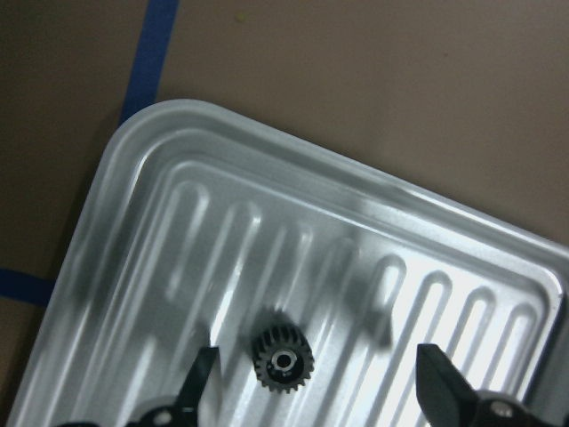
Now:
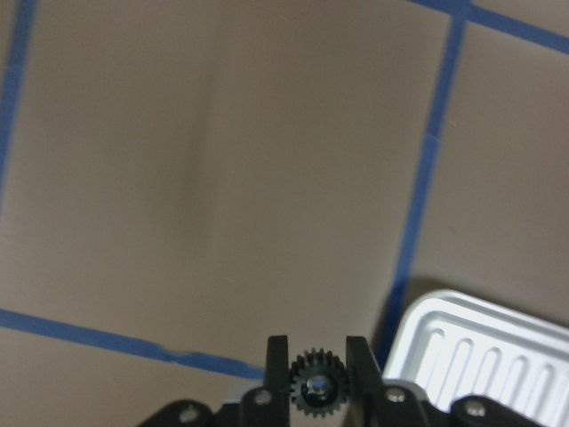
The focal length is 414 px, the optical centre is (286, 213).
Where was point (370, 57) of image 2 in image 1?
out of view
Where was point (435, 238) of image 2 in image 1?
[205, 29]
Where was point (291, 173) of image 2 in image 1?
out of view
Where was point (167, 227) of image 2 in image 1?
out of view
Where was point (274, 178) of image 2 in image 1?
out of view
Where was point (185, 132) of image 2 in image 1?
out of view
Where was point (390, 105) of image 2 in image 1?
out of view
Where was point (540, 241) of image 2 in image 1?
[394, 50]
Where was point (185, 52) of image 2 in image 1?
out of view
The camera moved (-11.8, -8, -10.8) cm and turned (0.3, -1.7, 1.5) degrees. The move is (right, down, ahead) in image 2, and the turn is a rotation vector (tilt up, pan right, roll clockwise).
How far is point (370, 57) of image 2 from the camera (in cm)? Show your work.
In image 1: out of view, so can't triangulate
Estimated depth ~ 24.4 cm
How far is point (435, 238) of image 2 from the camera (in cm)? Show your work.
In image 1: (205, 29)
Lens distortion: small
Corrected for the turn = (205, 29) rotated by (-0.3, 1.7, -1.5) degrees = (213, 35)
Disparity in x = 213 - 435 = -222 px
Pixels from centre = 213 - 286 = -73 px
Depth = (focal length * move right - pixels from centre * move ahead) / disparity = (414 * (-11.8) - (-73) * (-10.8)) / (-222) = (-4885.2 - 788.4) / (-222) = -5673.6 / (-222) = 25.6 cm
